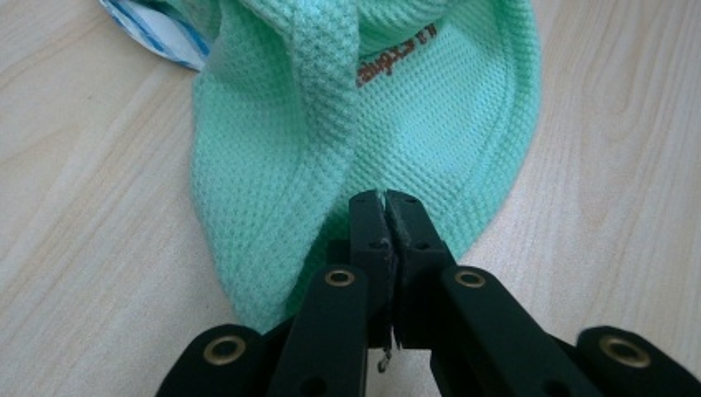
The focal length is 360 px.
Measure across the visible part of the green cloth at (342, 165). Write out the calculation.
Real size ≈ 10.7 cm
Opposite edges: (192, 165), (518, 165)
Size in pixels = 518 − 192 = 326 px
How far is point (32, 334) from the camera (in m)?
0.096
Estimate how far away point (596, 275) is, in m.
0.119
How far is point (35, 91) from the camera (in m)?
0.118
